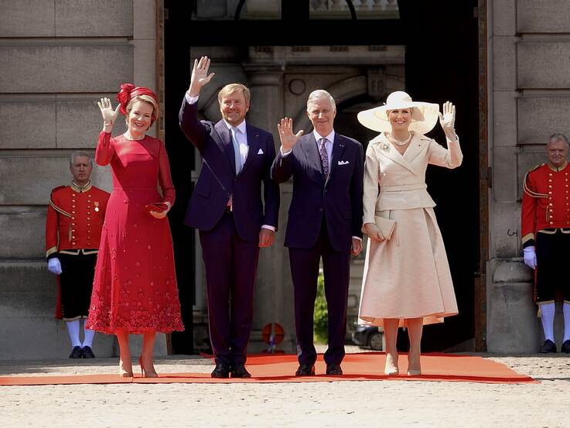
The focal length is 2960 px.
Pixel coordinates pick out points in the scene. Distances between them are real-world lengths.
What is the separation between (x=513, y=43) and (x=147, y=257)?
7.87 metres

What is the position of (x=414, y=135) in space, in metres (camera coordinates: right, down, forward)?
(0.87, -0.53, 19.68)

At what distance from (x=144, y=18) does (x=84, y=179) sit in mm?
1573

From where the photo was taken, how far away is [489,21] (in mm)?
26244

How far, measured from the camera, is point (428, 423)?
13.8m

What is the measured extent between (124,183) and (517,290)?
23.0 feet

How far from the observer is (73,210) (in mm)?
25272

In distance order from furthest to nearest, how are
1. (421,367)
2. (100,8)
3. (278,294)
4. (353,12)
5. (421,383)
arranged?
(278,294) > (353,12) > (100,8) > (421,367) > (421,383)

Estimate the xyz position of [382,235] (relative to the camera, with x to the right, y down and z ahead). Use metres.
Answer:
(0.63, 0.14, 19.12)

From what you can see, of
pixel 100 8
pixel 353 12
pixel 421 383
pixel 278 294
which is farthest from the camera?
pixel 278 294

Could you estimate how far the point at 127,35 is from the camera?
84.9 feet

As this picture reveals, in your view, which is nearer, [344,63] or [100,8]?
[100,8]

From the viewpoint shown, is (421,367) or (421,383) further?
(421,367)

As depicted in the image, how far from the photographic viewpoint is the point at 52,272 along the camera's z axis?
83.0 feet

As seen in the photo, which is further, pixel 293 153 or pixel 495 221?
pixel 495 221

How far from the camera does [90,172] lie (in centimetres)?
2554

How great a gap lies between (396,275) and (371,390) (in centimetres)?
245

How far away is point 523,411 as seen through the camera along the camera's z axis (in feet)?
48.5

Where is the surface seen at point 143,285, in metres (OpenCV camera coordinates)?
(-0.91, 0.46, 18.93)

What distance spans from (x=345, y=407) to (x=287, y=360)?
7.77 m

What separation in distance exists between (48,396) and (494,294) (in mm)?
9147

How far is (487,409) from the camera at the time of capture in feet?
49.0

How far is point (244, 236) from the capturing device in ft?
62.0
